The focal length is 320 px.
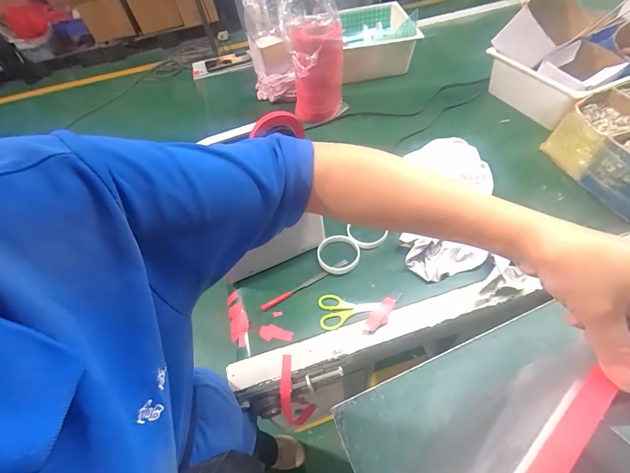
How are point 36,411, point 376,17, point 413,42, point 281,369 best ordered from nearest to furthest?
point 36,411 < point 281,369 < point 413,42 < point 376,17

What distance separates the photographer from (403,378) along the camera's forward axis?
50.2 cm

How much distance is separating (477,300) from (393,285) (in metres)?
0.141

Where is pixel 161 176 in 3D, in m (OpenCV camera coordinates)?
(-0.101, -0.040, 0.211)

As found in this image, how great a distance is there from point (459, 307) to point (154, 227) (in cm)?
50.4

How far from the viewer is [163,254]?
228 mm

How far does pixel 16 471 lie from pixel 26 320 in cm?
6.4

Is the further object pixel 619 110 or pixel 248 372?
pixel 619 110

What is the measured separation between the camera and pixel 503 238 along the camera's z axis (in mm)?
213

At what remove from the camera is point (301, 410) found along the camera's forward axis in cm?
68.3

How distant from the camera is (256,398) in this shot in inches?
19.98

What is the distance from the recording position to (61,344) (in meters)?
0.162

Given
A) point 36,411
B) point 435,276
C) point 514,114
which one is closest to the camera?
point 36,411

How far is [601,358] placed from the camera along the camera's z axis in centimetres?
19.5

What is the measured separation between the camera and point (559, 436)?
0.188 m

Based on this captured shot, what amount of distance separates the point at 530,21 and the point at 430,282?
2.262 ft

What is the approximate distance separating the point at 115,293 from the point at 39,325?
39 mm

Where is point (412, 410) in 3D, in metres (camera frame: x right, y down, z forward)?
(0.145, 0.259, 0.474)

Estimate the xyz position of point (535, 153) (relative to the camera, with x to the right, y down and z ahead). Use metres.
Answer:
(0.542, -0.204, 0.770)

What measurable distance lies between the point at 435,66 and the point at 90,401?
112.1cm

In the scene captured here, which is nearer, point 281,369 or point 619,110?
point 281,369

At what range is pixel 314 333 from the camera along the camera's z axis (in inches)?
21.64

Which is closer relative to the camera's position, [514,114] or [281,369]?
[281,369]
